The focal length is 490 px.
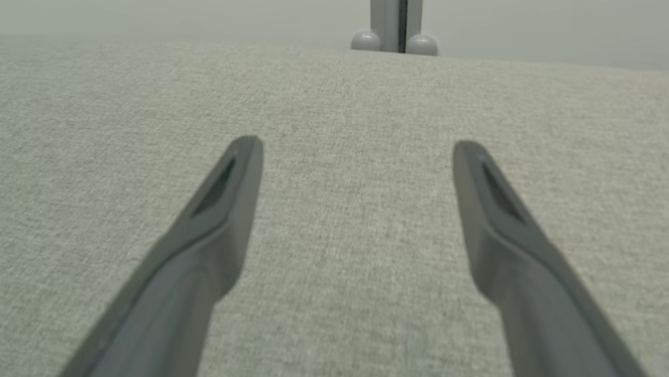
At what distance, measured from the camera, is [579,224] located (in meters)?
0.173

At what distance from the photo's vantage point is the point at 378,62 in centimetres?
29.0

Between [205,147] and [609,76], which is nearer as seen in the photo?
[205,147]

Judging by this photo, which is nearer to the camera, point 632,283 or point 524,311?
point 524,311

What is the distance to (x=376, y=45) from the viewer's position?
582 mm

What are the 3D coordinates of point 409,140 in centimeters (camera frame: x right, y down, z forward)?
(3.4, -2.2, 21.7)

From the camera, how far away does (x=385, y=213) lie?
181 mm

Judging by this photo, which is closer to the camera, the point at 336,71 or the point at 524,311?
the point at 524,311

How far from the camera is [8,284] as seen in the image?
0.167 meters

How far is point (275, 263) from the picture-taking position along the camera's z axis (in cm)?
16.7

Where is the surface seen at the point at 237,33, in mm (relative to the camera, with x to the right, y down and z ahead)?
(-128, -204, 621)

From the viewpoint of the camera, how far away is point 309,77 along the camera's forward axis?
0.891 ft

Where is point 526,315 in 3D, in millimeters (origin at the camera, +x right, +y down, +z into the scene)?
(28, 19, 72)

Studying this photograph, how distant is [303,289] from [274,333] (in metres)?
0.017

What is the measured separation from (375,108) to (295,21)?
1.312 ft

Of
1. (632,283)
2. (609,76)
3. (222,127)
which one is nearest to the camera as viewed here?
(632,283)

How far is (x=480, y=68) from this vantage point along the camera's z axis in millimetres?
275

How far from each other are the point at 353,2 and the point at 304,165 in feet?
1.357

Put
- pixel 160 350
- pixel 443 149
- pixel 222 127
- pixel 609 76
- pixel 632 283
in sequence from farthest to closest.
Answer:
pixel 609 76 → pixel 222 127 → pixel 443 149 → pixel 632 283 → pixel 160 350

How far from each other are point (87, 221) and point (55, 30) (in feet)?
2.111

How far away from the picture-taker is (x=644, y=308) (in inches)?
5.77

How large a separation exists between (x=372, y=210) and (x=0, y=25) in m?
0.789

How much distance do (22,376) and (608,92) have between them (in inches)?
10.89
